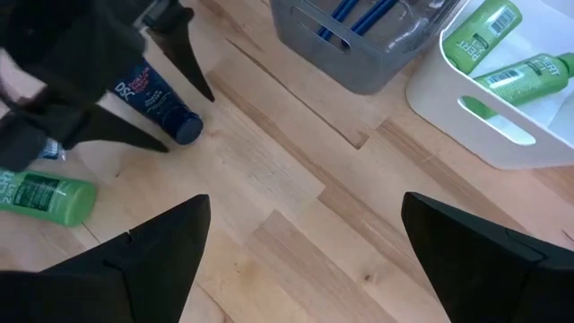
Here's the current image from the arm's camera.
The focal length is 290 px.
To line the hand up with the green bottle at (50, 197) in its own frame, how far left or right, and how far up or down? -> Shift 195 millimetres left and 52 millimetres down.
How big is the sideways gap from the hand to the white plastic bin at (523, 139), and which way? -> Close to 163 millimetres right.
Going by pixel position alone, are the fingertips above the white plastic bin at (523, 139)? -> No.
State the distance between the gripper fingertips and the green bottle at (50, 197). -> It's 228 millimetres.
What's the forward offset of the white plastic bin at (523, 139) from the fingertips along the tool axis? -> That'd be 108 millimetres.
